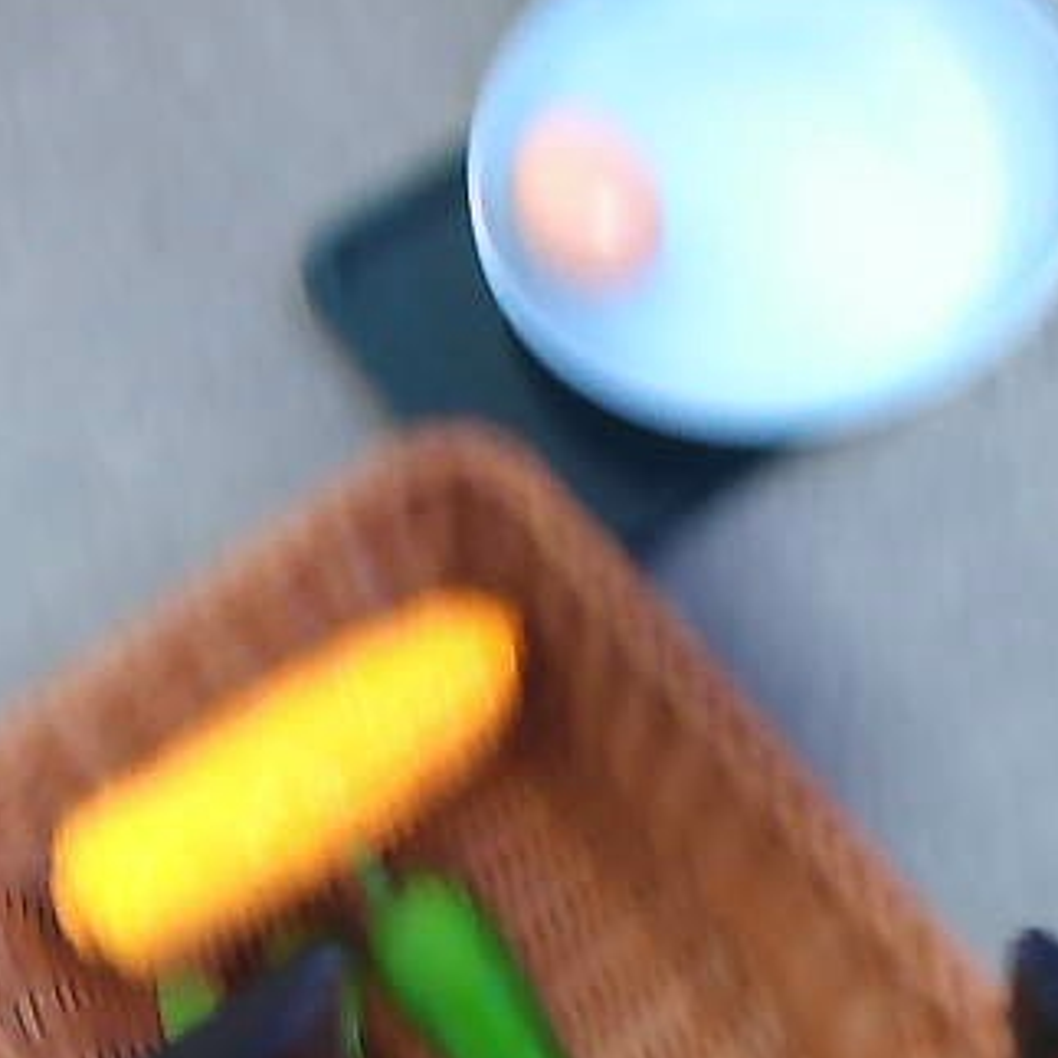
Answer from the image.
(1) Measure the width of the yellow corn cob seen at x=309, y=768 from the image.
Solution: about 51 mm
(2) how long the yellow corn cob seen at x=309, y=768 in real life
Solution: about 137 mm
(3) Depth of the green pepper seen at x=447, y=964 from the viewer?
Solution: about 372 mm
